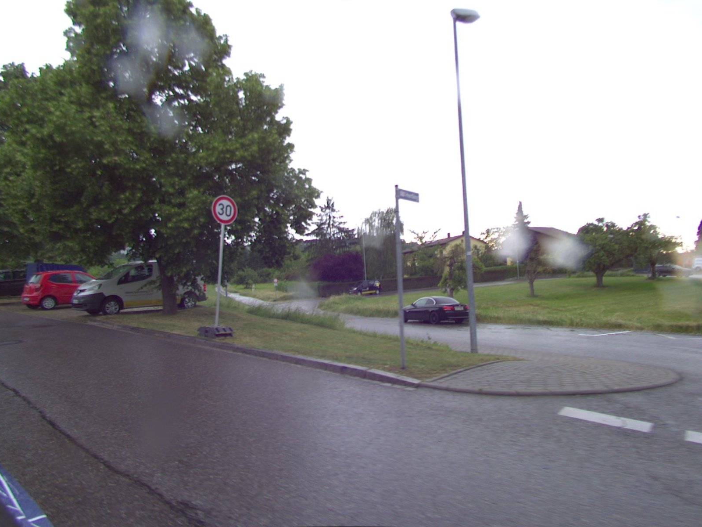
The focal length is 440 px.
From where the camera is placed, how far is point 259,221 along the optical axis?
12346mm

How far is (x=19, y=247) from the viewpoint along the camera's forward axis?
1913 cm

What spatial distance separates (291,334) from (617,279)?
5472 centimetres

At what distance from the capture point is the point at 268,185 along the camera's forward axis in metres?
12.2

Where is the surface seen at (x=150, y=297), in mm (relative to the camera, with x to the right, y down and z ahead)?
(-7030, 1168, 15333)

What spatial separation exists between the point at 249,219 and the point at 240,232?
620mm

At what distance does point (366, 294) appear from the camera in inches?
2157

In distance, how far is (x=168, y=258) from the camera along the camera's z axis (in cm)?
1107

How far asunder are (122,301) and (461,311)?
14.9 meters

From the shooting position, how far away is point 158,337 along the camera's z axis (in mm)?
9804

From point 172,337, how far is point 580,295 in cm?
4056

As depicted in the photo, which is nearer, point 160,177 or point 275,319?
point 160,177

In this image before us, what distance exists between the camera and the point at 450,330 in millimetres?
18275

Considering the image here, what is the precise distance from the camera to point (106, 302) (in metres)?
14.4

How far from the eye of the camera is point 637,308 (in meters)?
31.3

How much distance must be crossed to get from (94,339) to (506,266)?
2989 inches

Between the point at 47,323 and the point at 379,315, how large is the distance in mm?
20730

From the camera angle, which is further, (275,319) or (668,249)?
(668,249)

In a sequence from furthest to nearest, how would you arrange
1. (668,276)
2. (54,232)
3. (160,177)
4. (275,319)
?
(668,276) → (275,319) → (54,232) → (160,177)

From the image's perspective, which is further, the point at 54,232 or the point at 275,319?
the point at 275,319

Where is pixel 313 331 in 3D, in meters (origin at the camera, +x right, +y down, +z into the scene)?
(-0.91, 1.62, 10.72)

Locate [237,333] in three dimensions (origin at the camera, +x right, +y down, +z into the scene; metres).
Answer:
(-2.59, 1.54, 9.98)

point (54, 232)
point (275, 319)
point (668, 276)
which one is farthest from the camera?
point (668, 276)
